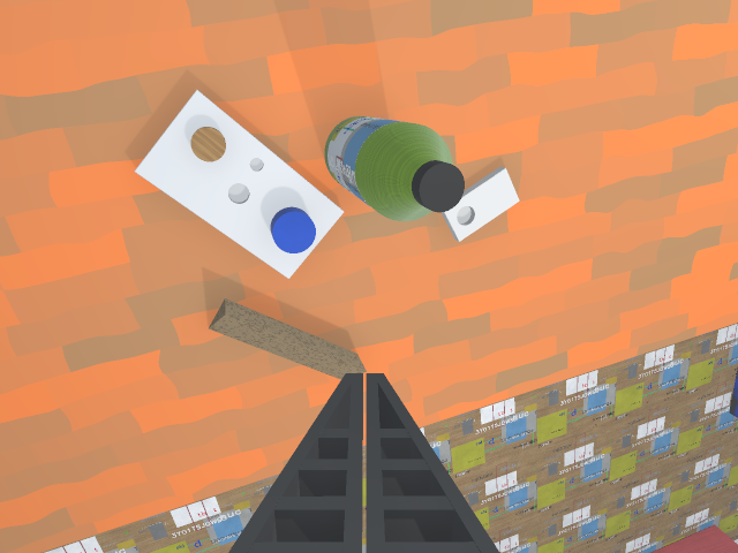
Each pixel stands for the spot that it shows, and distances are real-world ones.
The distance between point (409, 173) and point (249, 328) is 23.7 centimeters.
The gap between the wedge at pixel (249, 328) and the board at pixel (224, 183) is 4.9 centimeters.
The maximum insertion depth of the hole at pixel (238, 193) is 0.7 centimeters.
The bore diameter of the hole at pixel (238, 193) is 1.9 centimeters.
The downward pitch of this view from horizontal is 64°.
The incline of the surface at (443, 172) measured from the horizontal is 0°.
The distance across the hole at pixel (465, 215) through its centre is 2.1 centimeters.
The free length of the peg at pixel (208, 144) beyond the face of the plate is 0.9 centimeters.
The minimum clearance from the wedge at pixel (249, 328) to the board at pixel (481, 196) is 16.7 centimeters.
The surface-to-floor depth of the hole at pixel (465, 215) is 0.8 centimeters.
